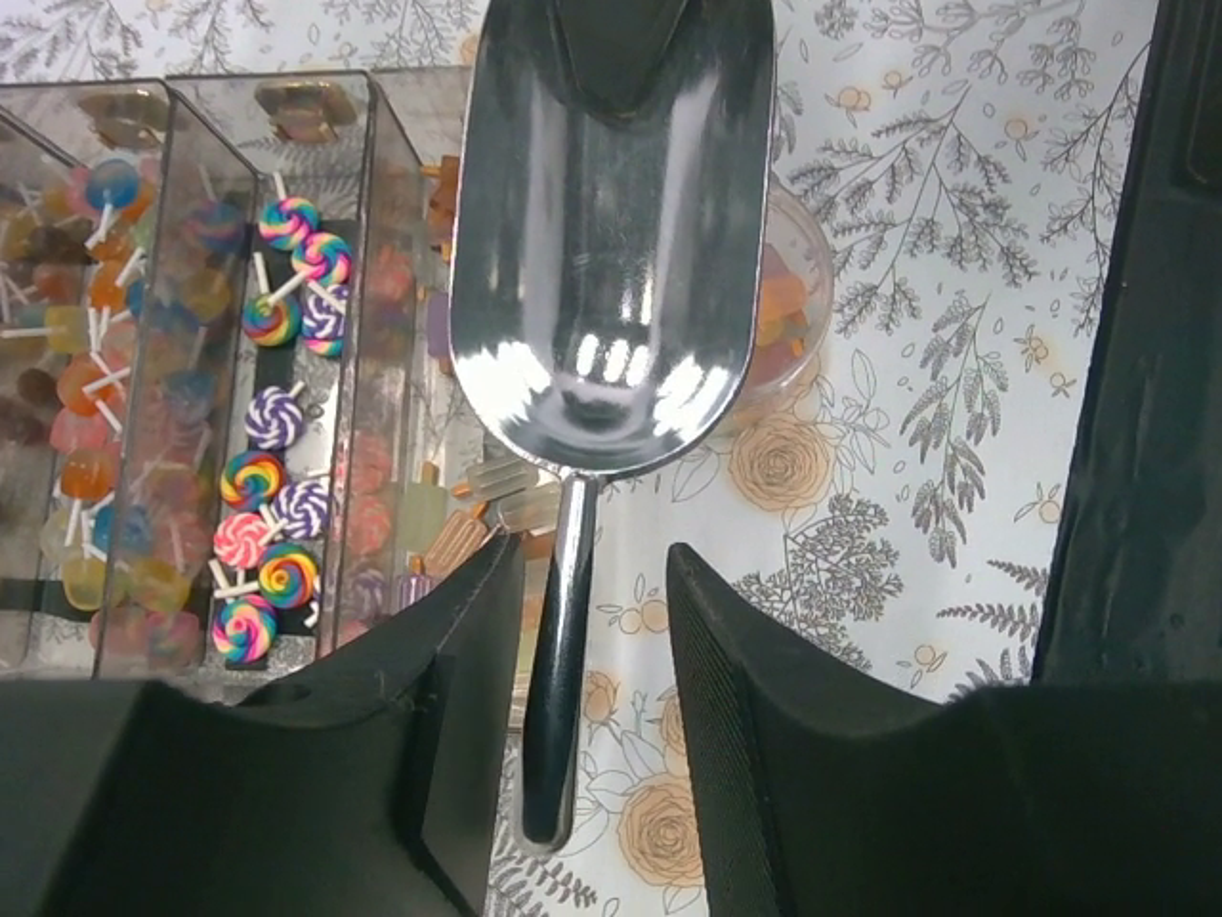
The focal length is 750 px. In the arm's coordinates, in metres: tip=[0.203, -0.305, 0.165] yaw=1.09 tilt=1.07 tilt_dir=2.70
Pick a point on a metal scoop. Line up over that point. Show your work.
Metal scoop: at (613, 191)
Going straight down, the gripper lands at: (589, 556)
Gap right in the picture ≈ 0.005 m
Gap up in the picture ≈ 0.072 m
Picture right, in the arm's axes = (cos(yaw), sin(yaw)) = (cos(1.09), sin(1.09)) = (0.462, 0.887)
Picture up, in the arm's axes = (-sin(yaw), cos(yaw)) = (-0.887, 0.462)
Move = gap right × picture right + gap up × picture up = 0.005 × (0.462, 0.887) + 0.072 × (-0.887, 0.462) = (-0.062, 0.038) m
Target = tip + move = (0.203, -0.305) + (-0.062, 0.038) = (0.141, -0.267) m
Distance to move = √((-0.062)² + 0.038²) = 0.073 m
Lined up before moving (within 0.02 m)? 0.073 ≥ 0.02, so no
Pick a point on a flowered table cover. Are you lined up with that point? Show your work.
Flowered table cover: at (951, 132)
Going straight down, the gripper lands at: (589, 556)
Gap right in the picture ≈ 0.139 m
Gap up in the picture ≈ 0.186 m
Picture right, in the arm's axes = (cos(yaw), sin(yaw)) = (cos(1.09), sin(1.09)) = (0.462, 0.887)
Picture up, in the arm's axes = (-sin(yaw), cos(yaw)) = (-0.887, 0.462)
Move = gap right × picture right + gap up × picture up = 0.139 × (0.462, 0.887) + 0.186 × (-0.887, 0.462) = (-0.101, 0.209) m
Target = tip + move = (0.203, -0.305) + (-0.101, 0.209) = (0.102, -0.096) m
Distance to move = √((-0.101)² + 0.209²) = 0.232 m
Lined up (within 0.02 m)? 0.232 ≥ 0.02, so no
